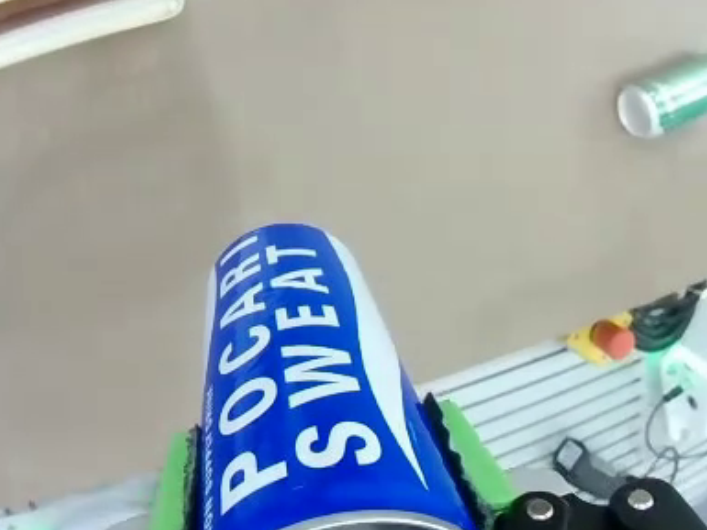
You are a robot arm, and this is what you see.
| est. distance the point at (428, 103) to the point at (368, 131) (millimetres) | 55 |
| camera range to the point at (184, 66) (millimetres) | 442 |
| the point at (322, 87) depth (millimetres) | 478 |
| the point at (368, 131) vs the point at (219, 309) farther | point at (368, 131) |
